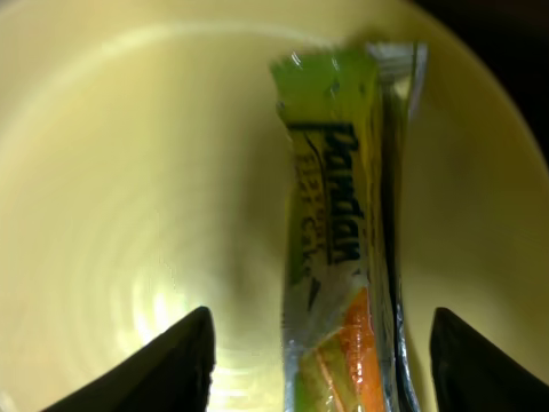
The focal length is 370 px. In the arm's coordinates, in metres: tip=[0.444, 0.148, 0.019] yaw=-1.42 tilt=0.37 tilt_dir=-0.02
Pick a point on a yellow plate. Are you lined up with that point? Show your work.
Yellow plate: at (124, 171)
Spot straight below the gripper: (312, 308)
Gap right in the image ≈ -0.057 m
Gap up in the image ≈ 0.043 m
Image right, in the arm's axes = (cos(yaw), sin(yaw)) = (cos(-1.42), sin(-1.42)) = (0.150, -0.989)
Image up, in the arm's axes = (-sin(yaw), cos(yaw)) = (0.989, 0.150)
Move = gap right · image right + gap up · image up = -0.057 · (0.150, -0.989) + 0.043 · (0.989, 0.150) = (0.034, 0.063) m
Goal = tip + move = (0.444, 0.148) + (0.034, 0.063) = (0.478, 0.211) m
Distance to move = √(0.034² + 0.063²) = 0.072 m
Lined up (within 0.02 m)? 0.072 ≥ 0.02, so no
